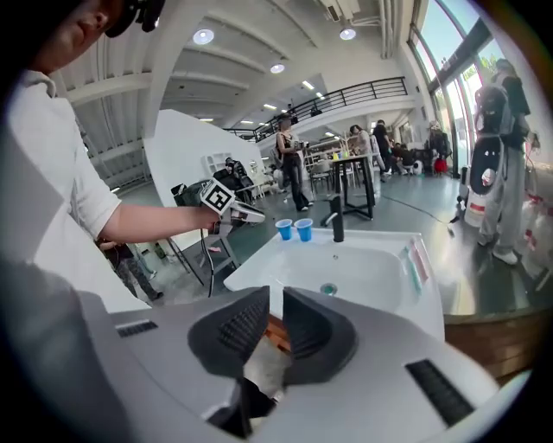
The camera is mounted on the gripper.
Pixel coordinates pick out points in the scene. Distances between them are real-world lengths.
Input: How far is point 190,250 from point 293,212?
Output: Approximately 180.3 cm
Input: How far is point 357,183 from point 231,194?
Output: Approximately 335.0 cm
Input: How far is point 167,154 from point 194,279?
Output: Approximately 276.9 cm
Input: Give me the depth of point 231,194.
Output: Approximately 32.8 cm
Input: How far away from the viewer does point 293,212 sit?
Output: Approximately 236.9 cm
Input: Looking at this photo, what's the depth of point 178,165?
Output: Approximately 253.7 cm
